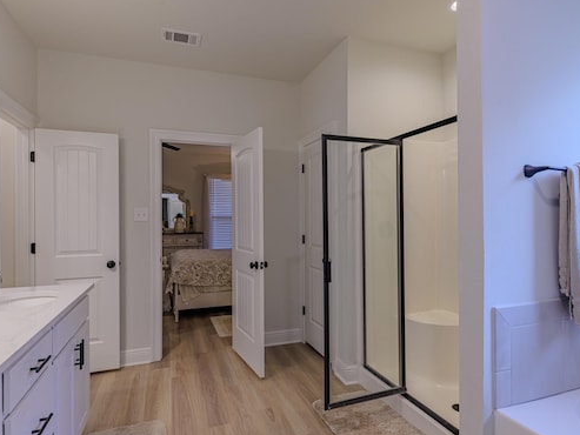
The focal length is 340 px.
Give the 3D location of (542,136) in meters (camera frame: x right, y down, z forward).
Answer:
(1.00, -0.32, 1.38)

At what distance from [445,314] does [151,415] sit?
223cm

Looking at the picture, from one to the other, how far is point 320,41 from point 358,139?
1048 millimetres

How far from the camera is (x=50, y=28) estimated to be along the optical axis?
2.59m

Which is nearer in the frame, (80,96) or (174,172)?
(80,96)

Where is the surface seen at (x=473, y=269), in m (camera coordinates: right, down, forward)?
(0.70, 0.20, 1.32)

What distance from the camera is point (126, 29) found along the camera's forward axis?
8.59 ft

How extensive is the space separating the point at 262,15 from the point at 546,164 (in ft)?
6.67

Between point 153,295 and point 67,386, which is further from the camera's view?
point 153,295

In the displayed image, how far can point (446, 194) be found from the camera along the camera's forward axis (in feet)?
9.02

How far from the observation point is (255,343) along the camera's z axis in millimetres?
2879

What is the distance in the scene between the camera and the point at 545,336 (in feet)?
4.55

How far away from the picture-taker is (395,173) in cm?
257

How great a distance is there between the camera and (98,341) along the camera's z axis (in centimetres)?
290

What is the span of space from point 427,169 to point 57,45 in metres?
3.20

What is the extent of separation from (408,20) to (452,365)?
2483mm

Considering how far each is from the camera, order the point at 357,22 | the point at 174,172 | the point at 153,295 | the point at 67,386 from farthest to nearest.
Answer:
the point at 174,172, the point at 153,295, the point at 357,22, the point at 67,386

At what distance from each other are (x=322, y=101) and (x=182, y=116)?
1340 millimetres

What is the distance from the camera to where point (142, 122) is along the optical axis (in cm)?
317

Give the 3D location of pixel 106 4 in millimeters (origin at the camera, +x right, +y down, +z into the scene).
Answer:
(-1240, -1440, 2305)

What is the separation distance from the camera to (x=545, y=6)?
1401 mm

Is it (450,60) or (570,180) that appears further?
(450,60)

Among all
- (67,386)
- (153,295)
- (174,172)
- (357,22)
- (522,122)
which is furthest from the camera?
(174,172)
